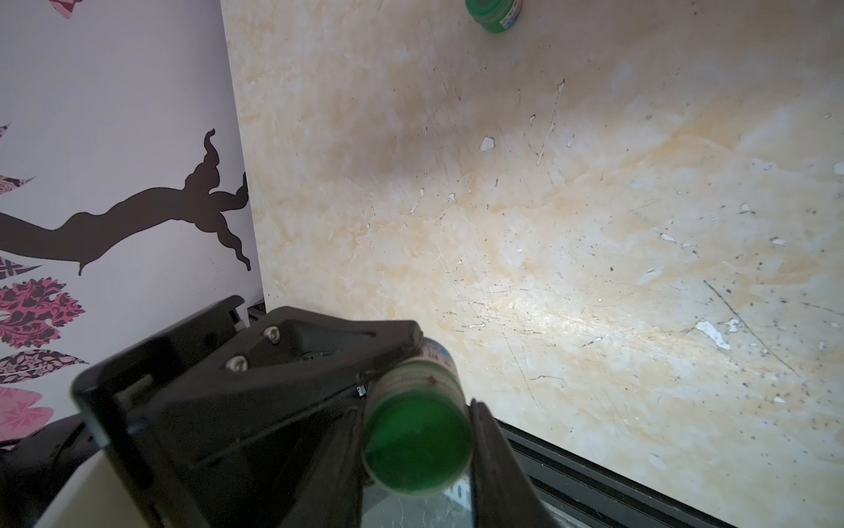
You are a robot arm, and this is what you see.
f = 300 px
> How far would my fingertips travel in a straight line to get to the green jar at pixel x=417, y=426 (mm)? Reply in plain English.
Something like 14 millimetres.
